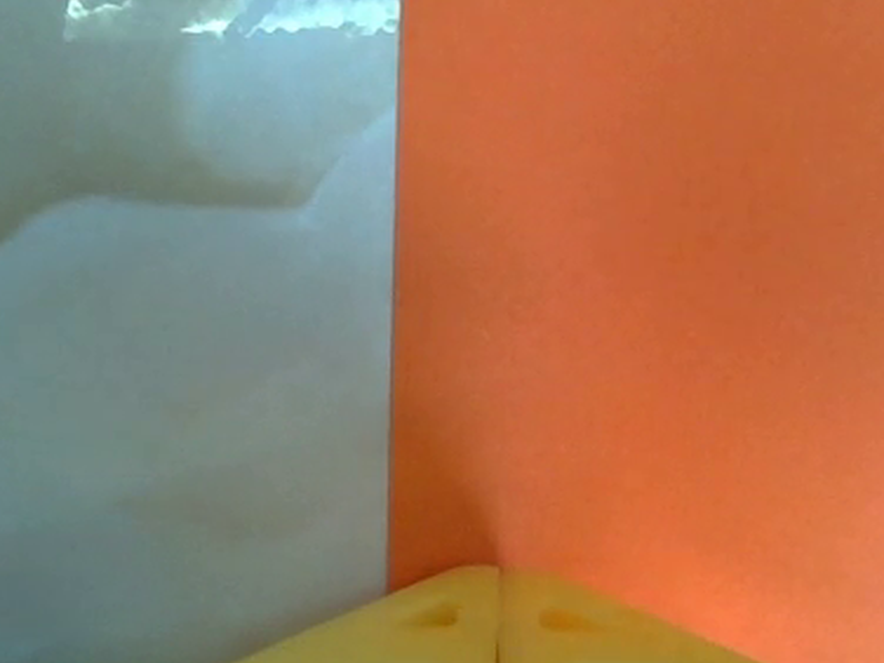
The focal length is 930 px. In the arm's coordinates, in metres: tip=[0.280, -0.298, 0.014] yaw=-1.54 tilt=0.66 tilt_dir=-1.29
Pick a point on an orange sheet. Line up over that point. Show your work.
Orange sheet: at (828, 24)
Where the gripper would land: (496, 612)
Gap right in the image ≈ 0.040 m
Gap up in the image ≈ 0.057 m
Image right, in the arm's axes = (cos(yaw), sin(yaw)) = (cos(-1.54), sin(-1.54)) = (0.031, -1.000)
Image up, in the arm's axes = (-sin(yaw), cos(yaw)) = (1.000, 0.031)
Move = gap right × image right + gap up × image up = 0.040 × (0.031, -1.000) + 0.057 × (1.000, 0.031) = (0.058, -0.038) m
New position = tip + move = (0.280, -0.298) + (0.058, -0.038) = (0.338, -0.336) m
Length of the move = √(0.058² + (-0.038)²) = 0.069 m
Lined up before moving (within 0.02 m)? 0.069 ≥ 0.02, so no
